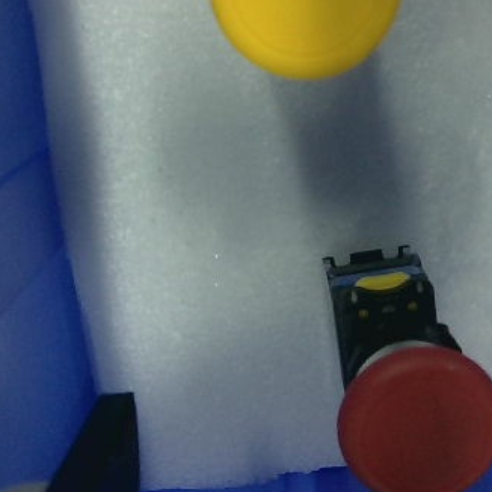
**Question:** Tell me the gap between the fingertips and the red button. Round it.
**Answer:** 2cm

